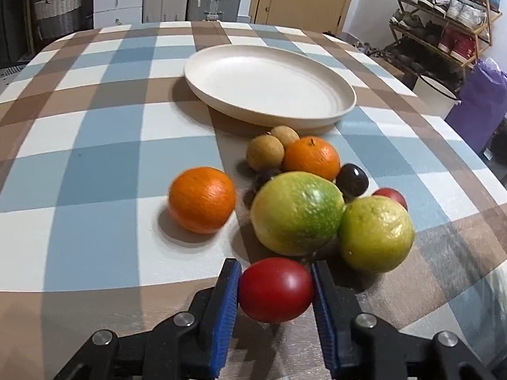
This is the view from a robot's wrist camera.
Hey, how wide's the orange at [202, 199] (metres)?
Around 0.047 m across.

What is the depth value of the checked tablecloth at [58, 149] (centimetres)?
21.9 cm from the camera.

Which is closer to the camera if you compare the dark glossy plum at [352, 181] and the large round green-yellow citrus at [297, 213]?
The large round green-yellow citrus, by the look of it.

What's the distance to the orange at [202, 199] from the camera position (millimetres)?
Roughly 173 mm.

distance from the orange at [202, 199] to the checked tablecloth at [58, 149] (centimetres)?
Straight line: 19.1 cm.

